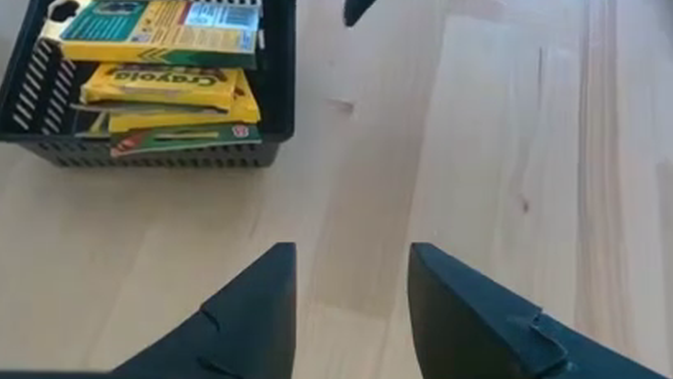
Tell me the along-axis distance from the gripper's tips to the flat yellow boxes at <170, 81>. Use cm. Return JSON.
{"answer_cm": 16.4}
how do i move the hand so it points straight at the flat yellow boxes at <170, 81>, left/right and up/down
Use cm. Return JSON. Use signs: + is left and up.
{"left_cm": 7.5, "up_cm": 0.9}
